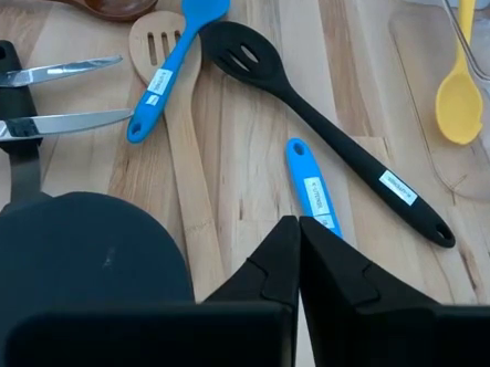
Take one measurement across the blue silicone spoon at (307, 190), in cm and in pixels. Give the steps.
Actual size ≈ 2.3 cm
Endpoints: (296, 195), (326, 184)
Apparent size = sqrt((326 - 296)^2 + (195 - 184)^2) = 32 px
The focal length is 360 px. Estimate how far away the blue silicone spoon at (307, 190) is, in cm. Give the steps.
Distance = focal length * actual size / apparent size = 360 * 2.3 / 32 = 25.9 cm
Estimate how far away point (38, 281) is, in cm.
18.9
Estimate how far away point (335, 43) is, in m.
0.36
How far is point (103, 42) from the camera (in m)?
0.32
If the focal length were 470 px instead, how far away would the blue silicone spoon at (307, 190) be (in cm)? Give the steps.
Distance = focal length * actual size / apparent size = 470 * 2.3 / 32 = 33.8 cm
